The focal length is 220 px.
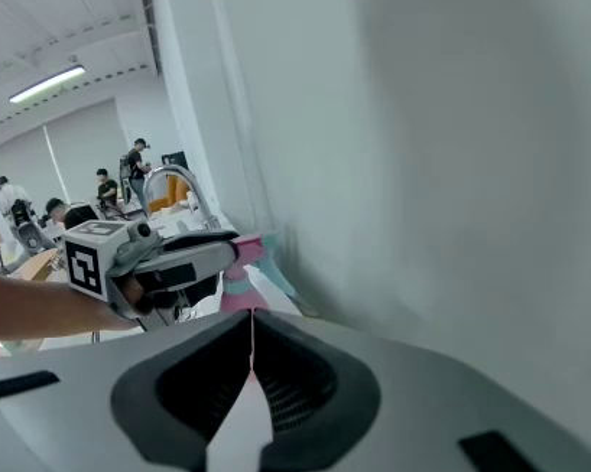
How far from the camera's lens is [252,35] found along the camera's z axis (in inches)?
16.86

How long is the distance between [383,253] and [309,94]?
13.25 inches

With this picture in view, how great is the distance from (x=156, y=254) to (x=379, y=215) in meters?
0.343

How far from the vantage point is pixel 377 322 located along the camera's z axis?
0.505 meters

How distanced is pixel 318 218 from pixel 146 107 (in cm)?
430.0

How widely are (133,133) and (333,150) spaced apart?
434.6 cm

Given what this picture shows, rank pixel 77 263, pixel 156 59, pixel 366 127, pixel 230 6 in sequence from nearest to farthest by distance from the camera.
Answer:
pixel 77 263 < pixel 366 127 < pixel 230 6 < pixel 156 59

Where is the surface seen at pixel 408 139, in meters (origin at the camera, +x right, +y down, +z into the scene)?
(0.155, -0.123, 0.264)

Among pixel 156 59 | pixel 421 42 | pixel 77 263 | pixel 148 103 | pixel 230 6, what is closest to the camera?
pixel 77 263

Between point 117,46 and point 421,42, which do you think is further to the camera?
point 117,46

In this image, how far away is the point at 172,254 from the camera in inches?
7.47

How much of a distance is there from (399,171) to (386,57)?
15.8 cm

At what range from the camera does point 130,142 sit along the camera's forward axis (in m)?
3.055

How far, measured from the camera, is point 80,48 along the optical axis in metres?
1.116

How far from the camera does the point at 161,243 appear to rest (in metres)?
0.235

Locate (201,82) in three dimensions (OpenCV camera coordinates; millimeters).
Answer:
(-292, -495, 551)

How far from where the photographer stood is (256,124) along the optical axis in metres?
0.642

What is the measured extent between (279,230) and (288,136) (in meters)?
0.385

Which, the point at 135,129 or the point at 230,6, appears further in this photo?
the point at 135,129

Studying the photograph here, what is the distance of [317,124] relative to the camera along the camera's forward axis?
407 millimetres

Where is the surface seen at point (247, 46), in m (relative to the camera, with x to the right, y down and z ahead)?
(-0.118, -0.541, 0.471)

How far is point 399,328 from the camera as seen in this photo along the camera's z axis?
444mm

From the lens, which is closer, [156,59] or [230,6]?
[230,6]
